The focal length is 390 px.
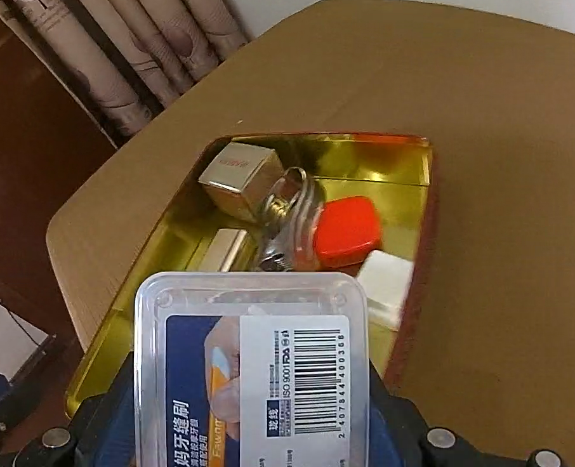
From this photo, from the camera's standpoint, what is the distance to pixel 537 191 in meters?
0.229

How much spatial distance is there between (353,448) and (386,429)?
0.50 inches

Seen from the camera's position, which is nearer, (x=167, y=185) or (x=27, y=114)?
(x=167, y=185)

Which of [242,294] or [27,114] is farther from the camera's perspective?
[27,114]

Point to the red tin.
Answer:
(422, 236)

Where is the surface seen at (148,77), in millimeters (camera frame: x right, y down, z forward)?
(-324, -379, 853)

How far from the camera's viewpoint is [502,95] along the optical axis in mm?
300

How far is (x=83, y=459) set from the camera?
6.5cm

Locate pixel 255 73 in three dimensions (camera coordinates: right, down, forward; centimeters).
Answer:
(-3.9, -21.5, 49.7)

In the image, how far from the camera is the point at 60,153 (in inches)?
33.67

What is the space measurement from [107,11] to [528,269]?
89.4cm

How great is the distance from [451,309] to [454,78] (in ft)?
0.805

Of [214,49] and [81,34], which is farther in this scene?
[214,49]

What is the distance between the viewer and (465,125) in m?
0.293

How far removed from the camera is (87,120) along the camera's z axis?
2.808 feet

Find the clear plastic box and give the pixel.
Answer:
[251,433]

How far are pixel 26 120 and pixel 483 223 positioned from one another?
93.8 centimetres

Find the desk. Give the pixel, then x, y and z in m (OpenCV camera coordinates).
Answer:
(537, 224), at (0.160, -0.008, 0.215)

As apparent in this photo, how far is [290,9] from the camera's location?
635 millimetres

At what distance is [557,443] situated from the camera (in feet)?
0.446
